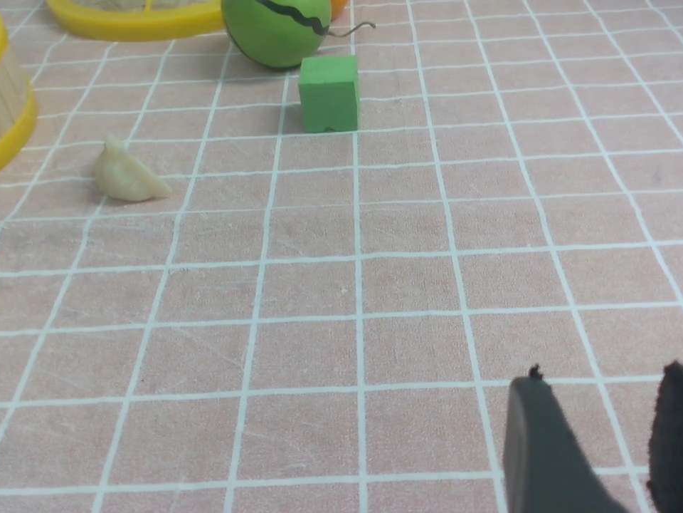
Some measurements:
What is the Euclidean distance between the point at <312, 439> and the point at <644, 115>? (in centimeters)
30.0 cm
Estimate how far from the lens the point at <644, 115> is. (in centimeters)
40.5 cm
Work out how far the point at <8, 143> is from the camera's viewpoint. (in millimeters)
410 mm
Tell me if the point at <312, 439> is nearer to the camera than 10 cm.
no
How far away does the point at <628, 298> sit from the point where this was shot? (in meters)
0.293 m
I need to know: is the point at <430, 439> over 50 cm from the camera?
no
